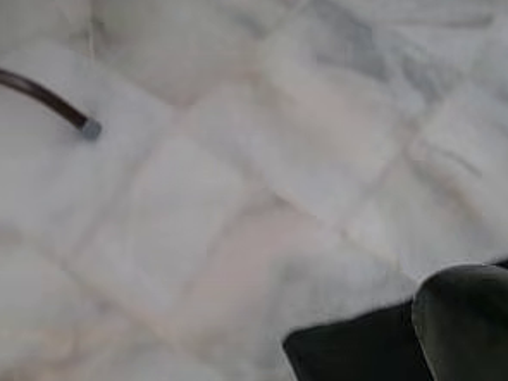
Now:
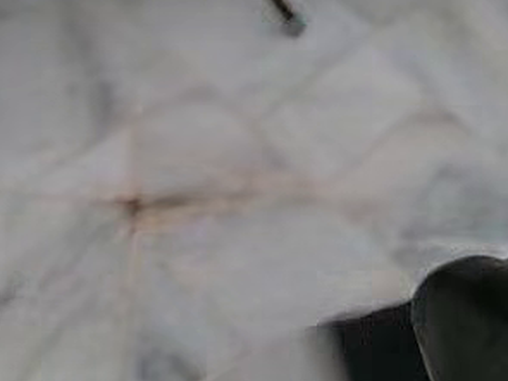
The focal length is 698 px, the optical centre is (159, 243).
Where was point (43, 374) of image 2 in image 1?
out of view
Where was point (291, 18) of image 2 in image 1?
[84, 122]
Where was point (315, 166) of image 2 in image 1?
[147, 299]
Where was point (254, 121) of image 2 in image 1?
[67, 260]
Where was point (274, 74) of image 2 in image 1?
[79, 195]
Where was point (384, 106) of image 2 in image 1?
[208, 205]
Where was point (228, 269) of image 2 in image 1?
out of view
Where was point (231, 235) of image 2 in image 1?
out of view
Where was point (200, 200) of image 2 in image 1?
[24, 379]
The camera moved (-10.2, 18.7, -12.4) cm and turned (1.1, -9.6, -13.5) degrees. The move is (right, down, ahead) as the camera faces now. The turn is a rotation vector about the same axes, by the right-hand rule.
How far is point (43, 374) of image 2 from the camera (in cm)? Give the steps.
Same point in image 1: out of view, so can't triangulate
Estimated depth ≈ 76.2 cm
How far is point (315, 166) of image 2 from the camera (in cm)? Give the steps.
Same point in image 1: (147, 299)
Lens distortion: small
Corrected for the turn = (147, 299) rotated by (-1.1, 9.6, 13.5) degrees = (249, 322)
Parallax in y = 322 - 166 = 156 px
Pixels from centre = 322 - 243 = 79 px
Depth = (focal length · move down - pixels from centre · move ahead) / parallax = (698 · 18.7 - 79 · (-12.4)) / 156 = (13052.6 - (-979.6)) / 156 = 14032.2 / 156 = 90.0 cm
